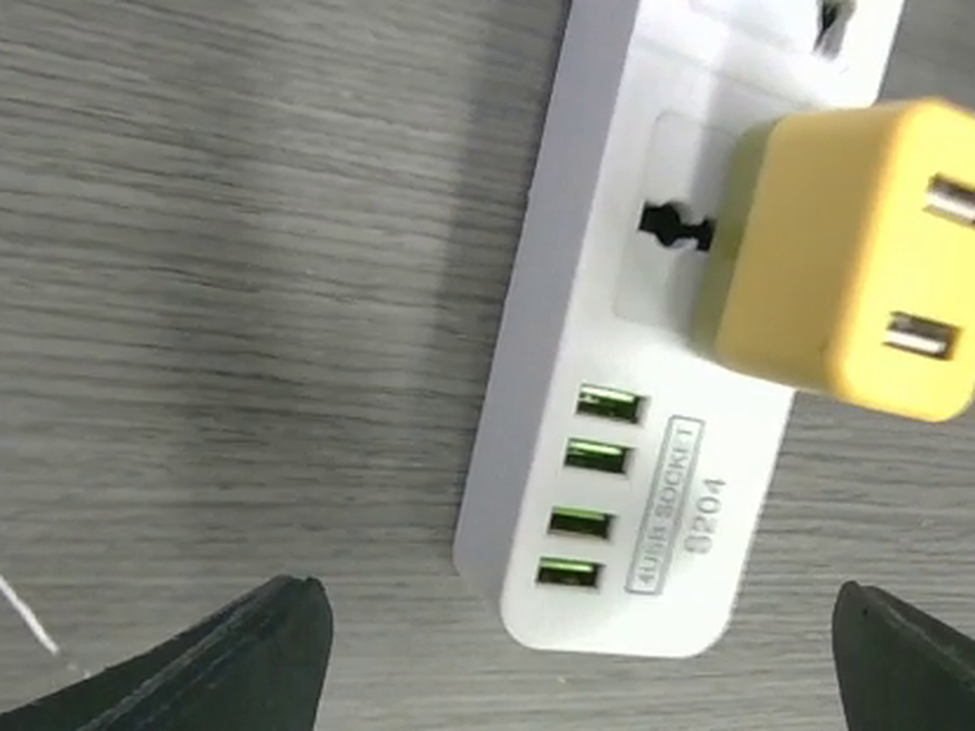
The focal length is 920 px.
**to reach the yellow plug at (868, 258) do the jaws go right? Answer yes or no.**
Yes.

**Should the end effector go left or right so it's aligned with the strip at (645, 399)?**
Right, judging by the image.

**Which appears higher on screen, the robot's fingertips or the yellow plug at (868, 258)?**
The yellow plug at (868, 258) is higher in the picture.

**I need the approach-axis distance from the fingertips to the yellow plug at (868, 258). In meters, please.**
0.018 meters forward.

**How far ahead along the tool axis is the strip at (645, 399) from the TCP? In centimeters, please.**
Around 3.5 centimeters to go.

